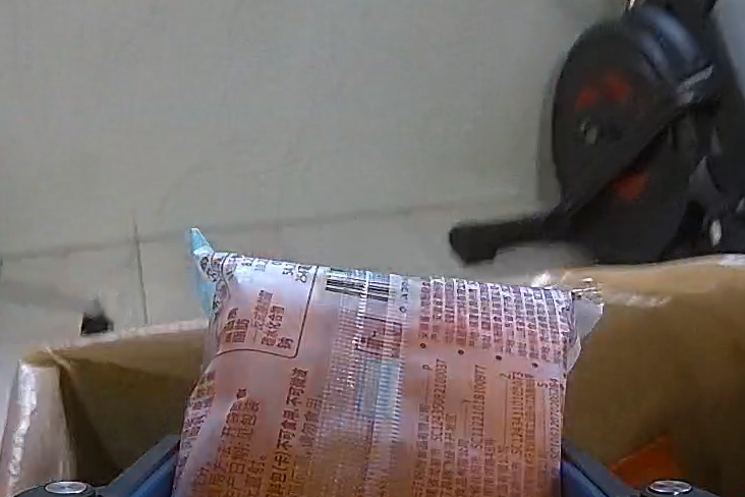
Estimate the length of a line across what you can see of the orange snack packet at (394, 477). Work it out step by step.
Physical span ~ 6.1 cm
Edge pixels: (178, 455), (558, 495)
Apparent span = sqrt((558 - 178)**2 + (495 - 455)**2) = 382 px
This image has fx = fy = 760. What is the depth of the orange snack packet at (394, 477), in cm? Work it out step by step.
Distance = focal length * physical span / apparent span = 760 * 6.1 / 382 = 12.1 cm
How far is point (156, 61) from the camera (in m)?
1.37
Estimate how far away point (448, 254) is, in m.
1.60
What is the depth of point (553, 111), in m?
1.57
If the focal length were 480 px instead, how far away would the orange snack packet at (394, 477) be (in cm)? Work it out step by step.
Distance = focal length * physical span / apparent span = 480 * 6.1 / 382 = 7.7 cm
